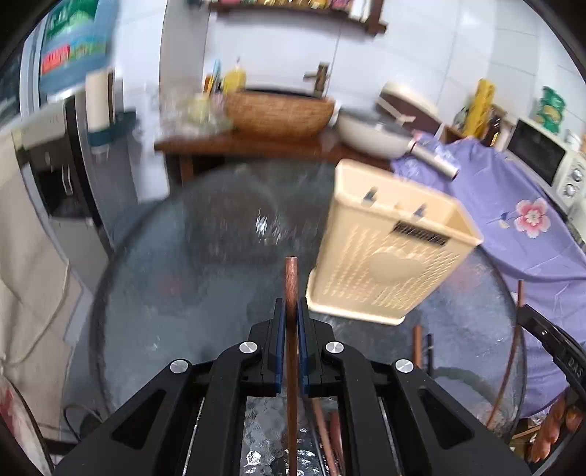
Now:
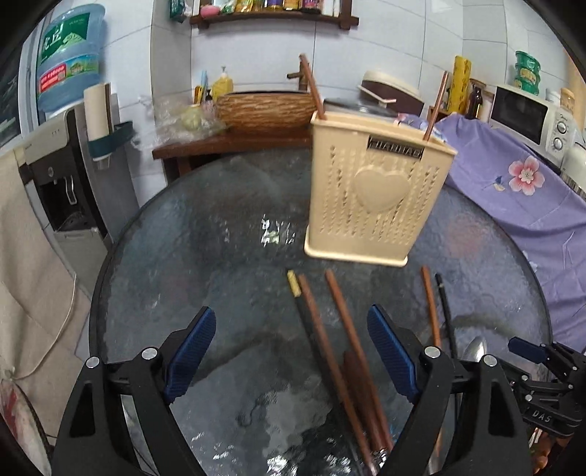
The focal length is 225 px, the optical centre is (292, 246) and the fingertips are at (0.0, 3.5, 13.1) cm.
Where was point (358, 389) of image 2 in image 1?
[339, 445]
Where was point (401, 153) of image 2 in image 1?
[425, 239]
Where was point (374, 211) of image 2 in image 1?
[384, 282]
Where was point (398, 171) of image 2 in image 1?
[417, 255]
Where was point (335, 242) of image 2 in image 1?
[338, 299]
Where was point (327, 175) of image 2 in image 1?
[343, 249]
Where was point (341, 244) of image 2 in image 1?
[343, 301]
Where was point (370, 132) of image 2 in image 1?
[397, 219]
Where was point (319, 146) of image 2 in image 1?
[341, 223]
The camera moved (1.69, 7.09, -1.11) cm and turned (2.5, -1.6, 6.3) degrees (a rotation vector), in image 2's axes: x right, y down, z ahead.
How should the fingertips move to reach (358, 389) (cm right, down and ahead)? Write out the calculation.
In image 1: (339, 445)
Lens distortion: too large to triangulate
Estimated depth ≈ 14.3 cm
Right of the camera ≈ 5.1 cm
Down from the camera ≈ 11.1 cm
Offset = (right, down, depth) - fingertips = (5.1, 11.1, 14.3) - (0.0, 3.5, 13.1) = (5.1, 7.6, 1.2) cm
Between the fingers? no
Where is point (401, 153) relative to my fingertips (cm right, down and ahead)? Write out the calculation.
In image 1: (425, 239)
Lens distortion: too large to triangulate
Estimated depth ≈ 16.9 cm
Right of the camera ≈ 9.6 cm
Down from the camera ≈ -8.2 cm
Offset = (right, down, depth) - fingertips = (9.6, -8.2, 16.9) - (0.0, 3.5, 13.1) = (9.6, -11.7, 3.8) cm
Between the fingers? no
